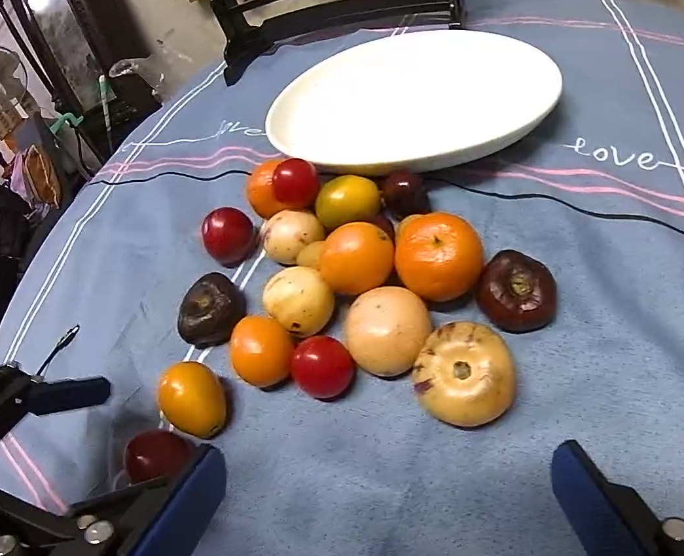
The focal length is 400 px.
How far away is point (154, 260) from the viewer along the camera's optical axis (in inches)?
12.64

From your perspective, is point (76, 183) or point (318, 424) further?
point (76, 183)

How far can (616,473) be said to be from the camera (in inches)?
4.89

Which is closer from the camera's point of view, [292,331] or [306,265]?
[292,331]

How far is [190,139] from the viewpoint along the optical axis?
1.495 feet

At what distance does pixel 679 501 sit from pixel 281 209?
11.31 inches

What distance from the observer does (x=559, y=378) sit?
0.161 m

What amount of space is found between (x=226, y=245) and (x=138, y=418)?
0.429ft

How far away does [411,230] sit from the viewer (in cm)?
19.9

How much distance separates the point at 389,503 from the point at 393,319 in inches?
3.27

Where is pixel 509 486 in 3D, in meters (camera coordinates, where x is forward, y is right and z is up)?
(0.140, 0.069, -0.086)

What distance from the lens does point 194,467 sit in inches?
3.58

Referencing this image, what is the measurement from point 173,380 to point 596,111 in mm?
365

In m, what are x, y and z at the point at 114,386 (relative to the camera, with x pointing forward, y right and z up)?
(0.250, -0.167, -0.071)

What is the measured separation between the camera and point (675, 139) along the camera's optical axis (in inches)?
8.72

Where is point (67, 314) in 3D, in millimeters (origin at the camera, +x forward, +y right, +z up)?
(339, -282, -26)

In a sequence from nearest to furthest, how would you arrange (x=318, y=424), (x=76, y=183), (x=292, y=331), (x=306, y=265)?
(x=318, y=424) → (x=292, y=331) → (x=306, y=265) → (x=76, y=183)

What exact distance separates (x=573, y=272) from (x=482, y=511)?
0.435ft

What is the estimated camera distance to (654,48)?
0.300 metres

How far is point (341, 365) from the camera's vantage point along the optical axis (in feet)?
0.613

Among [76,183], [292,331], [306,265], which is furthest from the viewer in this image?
[76,183]

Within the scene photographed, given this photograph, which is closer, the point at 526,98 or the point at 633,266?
the point at 633,266

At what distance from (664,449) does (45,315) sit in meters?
0.530
